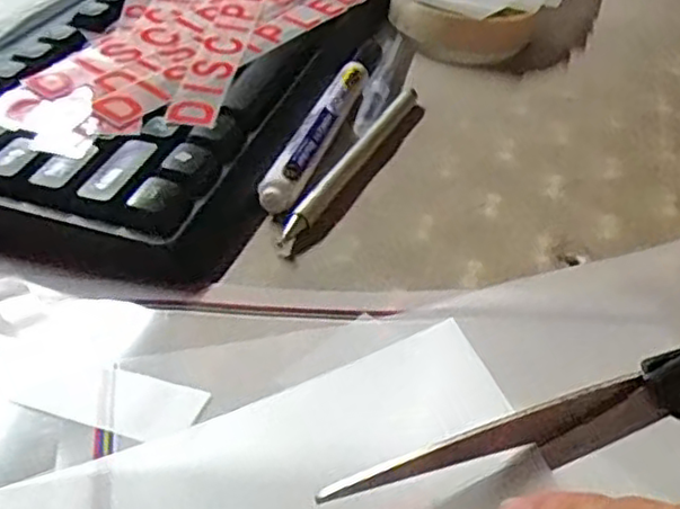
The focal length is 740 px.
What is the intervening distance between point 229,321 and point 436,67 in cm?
21.3

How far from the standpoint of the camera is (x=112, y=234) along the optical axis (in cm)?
26.0

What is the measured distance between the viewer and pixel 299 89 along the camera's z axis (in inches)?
13.59

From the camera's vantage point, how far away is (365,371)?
207mm

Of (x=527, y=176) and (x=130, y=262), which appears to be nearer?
(x=130, y=262)

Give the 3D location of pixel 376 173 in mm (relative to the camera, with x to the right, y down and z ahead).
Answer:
(16, -35, 317)

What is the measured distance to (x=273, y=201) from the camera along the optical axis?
28.9 centimetres

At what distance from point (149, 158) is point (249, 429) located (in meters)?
0.121

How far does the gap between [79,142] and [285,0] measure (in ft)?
0.522

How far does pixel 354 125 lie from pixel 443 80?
7.8cm

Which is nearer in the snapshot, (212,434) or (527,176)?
(212,434)

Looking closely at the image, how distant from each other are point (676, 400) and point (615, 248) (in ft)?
0.351

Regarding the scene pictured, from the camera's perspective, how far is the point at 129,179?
0.885 feet

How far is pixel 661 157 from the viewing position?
1.071ft

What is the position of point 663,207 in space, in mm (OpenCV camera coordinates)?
(134, -19, 297)

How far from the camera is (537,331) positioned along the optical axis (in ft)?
0.802

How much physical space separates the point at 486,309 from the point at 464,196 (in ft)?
0.245

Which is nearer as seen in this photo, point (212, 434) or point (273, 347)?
point (212, 434)

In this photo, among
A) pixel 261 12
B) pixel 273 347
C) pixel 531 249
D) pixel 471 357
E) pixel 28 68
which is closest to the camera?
pixel 471 357

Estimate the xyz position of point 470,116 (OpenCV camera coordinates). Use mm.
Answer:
(65, -68, 359)

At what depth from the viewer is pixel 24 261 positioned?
268 mm

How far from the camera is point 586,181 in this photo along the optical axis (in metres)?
0.313

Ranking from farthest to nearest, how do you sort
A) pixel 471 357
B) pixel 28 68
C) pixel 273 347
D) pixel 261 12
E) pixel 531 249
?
pixel 261 12, pixel 28 68, pixel 531 249, pixel 273 347, pixel 471 357
